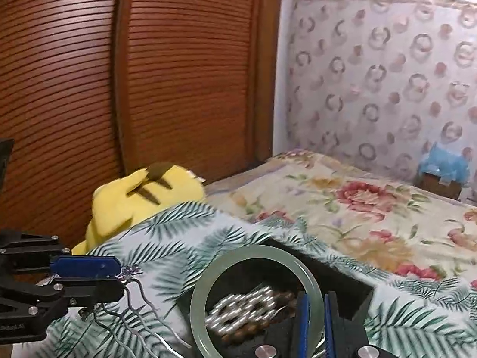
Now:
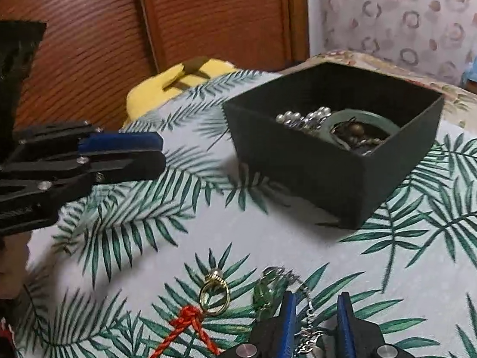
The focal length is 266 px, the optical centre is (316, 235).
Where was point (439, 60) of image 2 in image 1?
[396, 153]
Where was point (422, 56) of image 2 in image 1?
[379, 150]
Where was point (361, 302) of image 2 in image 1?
out of view
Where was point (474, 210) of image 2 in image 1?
out of view
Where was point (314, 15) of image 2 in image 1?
[279, 106]
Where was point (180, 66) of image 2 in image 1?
[144, 171]
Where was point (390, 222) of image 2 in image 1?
out of view
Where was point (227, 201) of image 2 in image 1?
out of view
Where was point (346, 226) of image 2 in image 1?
out of view
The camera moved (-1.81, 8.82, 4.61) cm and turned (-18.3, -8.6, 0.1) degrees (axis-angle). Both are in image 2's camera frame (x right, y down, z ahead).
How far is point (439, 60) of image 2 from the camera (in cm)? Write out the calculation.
Match in image 1: (396, 153)
Lens distortion: too large to triangulate
Estimated depth ≈ 148.5 cm
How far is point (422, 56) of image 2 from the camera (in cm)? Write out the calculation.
Match in image 1: (379, 150)
Lens distortion: too large to triangulate
Estimated depth ≈ 153.4 cm
